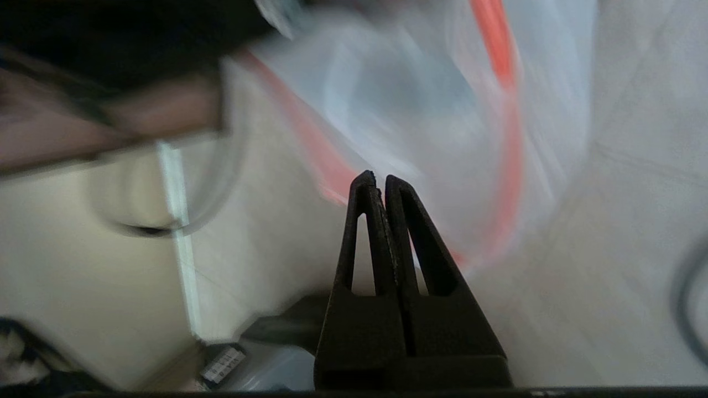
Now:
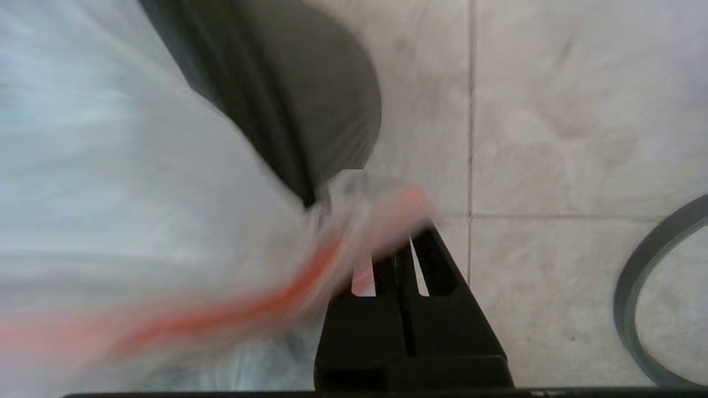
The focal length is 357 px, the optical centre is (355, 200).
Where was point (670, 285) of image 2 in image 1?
out of view
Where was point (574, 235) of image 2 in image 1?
[679, 185]
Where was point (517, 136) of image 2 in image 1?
[678, 85]
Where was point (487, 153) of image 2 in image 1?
[641, 94]
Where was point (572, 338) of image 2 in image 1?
[628, 271]
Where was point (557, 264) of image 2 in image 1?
[650, 205]
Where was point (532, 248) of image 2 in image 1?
[636, 185]
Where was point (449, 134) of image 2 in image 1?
[616, 68]
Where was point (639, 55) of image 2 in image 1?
out of view
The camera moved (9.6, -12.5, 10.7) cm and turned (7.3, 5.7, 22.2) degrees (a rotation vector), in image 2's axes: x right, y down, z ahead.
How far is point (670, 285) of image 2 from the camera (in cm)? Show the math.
Same point in image 1: out of view, so can't triangulate
Depth by eye ~ 31.9 cm
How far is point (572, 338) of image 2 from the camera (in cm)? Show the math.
Same point in image 1: (628, 271)
Lens distortion: small
Corrected for the turn = (628, 271) rotated by (-7.3, -5.7, -22.2) degrees = (594, 214)
Disparity in y = 214 - 338 = -124 px
Pixels from centre = 214 - 200 = 14 px
Depth = (focal length * move down - pixels from centre * move ahead) / disparity = (357 * (-12.5) - 14 * 10.7) / (-124) = (-4462.5 - 149.8) / (-124) = -4612.3 / (-124) = 37.2 cm
